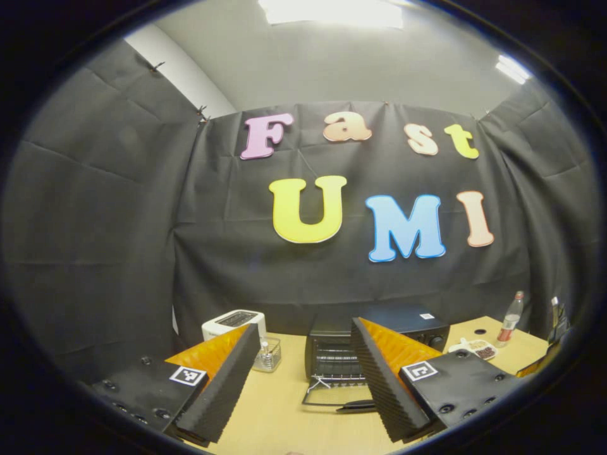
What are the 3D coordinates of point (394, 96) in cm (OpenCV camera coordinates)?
(117.6, -190.1, 185.9)

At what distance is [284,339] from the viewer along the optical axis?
28.76 inches

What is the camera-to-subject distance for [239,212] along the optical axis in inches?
36.64

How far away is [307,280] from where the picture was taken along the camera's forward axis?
2.691 ft

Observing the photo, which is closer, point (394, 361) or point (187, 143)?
point (394, 361)

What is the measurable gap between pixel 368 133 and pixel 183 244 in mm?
1204

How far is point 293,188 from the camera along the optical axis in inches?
36.63

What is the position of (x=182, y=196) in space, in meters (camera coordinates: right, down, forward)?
(-0.657, -0.197, 0.949)

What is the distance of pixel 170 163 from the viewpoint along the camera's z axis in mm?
881

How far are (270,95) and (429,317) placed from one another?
10.058 feet

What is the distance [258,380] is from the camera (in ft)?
1.354

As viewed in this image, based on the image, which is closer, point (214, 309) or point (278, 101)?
point (214, 309)

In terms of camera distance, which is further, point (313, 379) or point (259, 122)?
point (259, 122)

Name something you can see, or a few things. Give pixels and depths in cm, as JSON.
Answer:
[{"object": "oven", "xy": [333, 347], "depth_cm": 50.2}]

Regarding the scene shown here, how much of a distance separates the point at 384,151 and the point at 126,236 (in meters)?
1.304

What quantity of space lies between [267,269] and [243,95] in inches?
110.52

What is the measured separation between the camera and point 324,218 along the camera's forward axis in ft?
2.856

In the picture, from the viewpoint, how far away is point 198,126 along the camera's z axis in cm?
114.9
